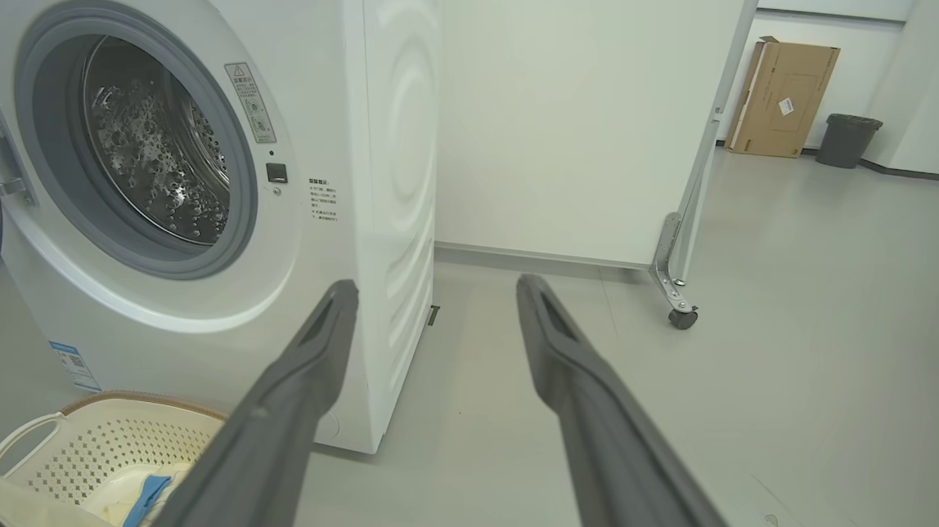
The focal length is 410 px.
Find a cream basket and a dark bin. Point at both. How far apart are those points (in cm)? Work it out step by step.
Cream basket: at (125, 432), depth ≈ 58.5 cm
Dark bin: at (849, 132), depth ≈ 241.9 cm
Difference across the image ≈ 313.3 cm
Depth difference = 241.9 - 58.5 = 183.4 cm
Distance = sqrt(difference across the image^2 + depth difference^2) = sqrt(313.3^2 + 183.4^2) = 363.0 cm
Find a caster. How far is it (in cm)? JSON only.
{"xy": [681, 320], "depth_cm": 96.8}
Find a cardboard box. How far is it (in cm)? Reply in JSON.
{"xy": [790, 67], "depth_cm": 238.8}
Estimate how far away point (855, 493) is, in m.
0.609
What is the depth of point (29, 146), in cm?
50.0
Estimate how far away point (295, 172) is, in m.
0.443
